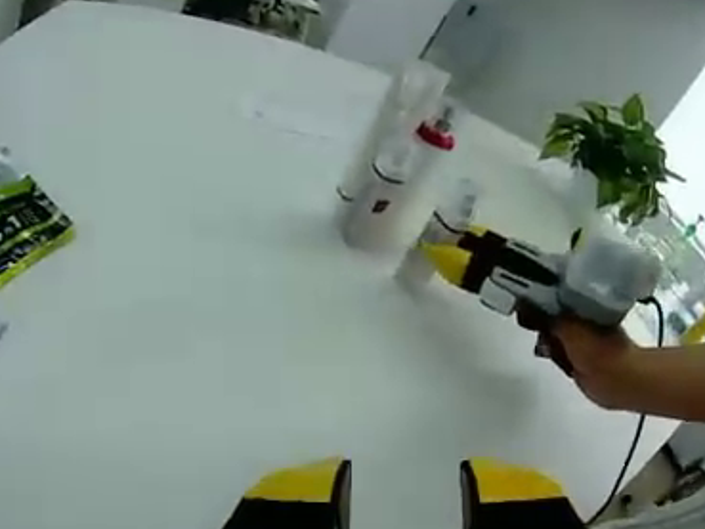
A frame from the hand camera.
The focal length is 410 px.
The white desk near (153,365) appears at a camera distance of 22.2 cm.
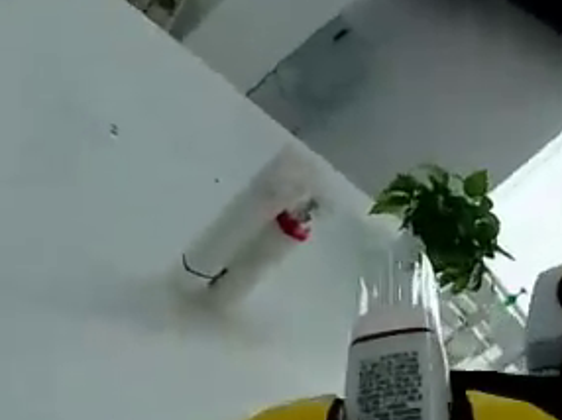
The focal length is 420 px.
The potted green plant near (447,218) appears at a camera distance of 98.8 cm.
